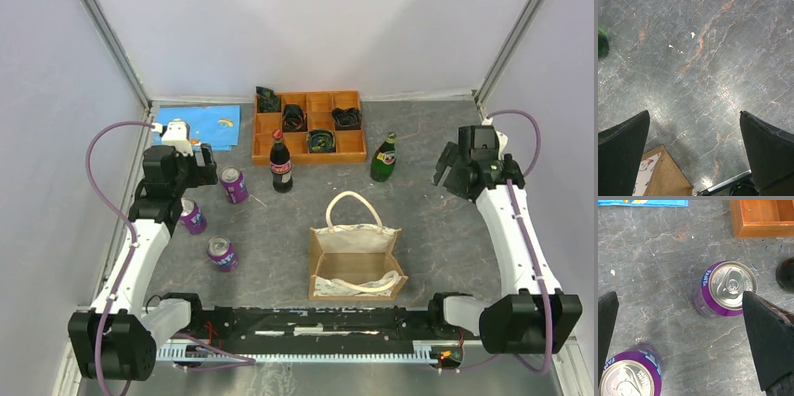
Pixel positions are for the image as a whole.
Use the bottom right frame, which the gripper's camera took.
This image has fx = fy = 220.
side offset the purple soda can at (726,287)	5.0 centimetres to the right
